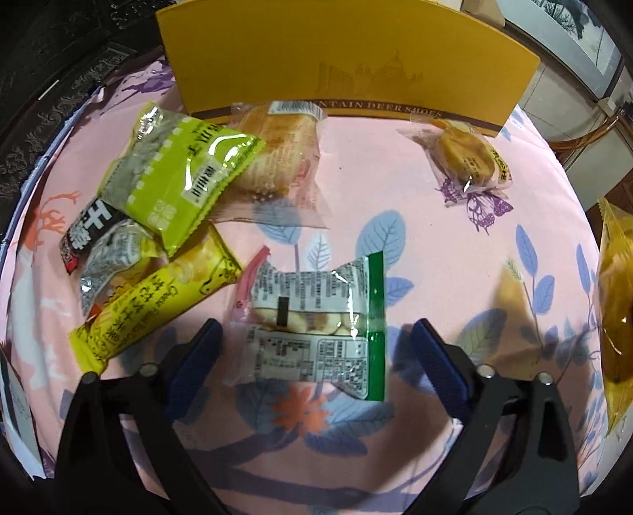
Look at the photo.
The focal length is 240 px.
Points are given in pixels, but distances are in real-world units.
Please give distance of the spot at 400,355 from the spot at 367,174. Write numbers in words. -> Five inches.
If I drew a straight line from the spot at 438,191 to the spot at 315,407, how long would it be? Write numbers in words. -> Six inches.
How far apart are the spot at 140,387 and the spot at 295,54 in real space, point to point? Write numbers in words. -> Eight inches.
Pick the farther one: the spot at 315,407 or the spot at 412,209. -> The spot at 412,209.
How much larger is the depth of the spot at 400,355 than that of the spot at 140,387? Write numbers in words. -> Two inches.
